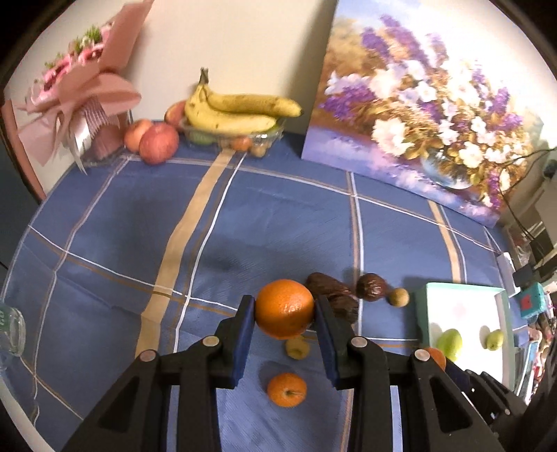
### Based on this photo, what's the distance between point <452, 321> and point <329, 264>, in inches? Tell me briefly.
Roughly 9.0 inches.

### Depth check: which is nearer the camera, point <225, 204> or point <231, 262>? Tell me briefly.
Closer: point <231, 262>

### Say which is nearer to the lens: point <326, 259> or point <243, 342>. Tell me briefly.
Point <243, 342> is in front.

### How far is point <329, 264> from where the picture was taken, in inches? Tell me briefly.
Close to 10.3 inches.

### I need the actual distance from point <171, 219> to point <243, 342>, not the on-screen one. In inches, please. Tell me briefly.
Estimated: 9.2 inches.

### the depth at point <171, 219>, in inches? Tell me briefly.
The camera is 10.2 inches from point <171, 219>.

